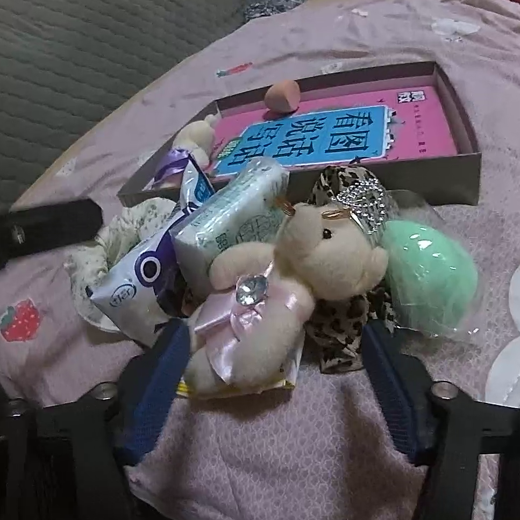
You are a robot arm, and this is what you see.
> For a two-finger grasp, how wide is the silver crown? I need it in inches.
0.9 in
> how far away is the grey headboard @ (16, 66) from the silver crown @ (363, 198)
I need it in inches.
32.1 in
> Which is nearer to us in this shot, the grey headboard or the teddy @ (246, 329)?
The teddy
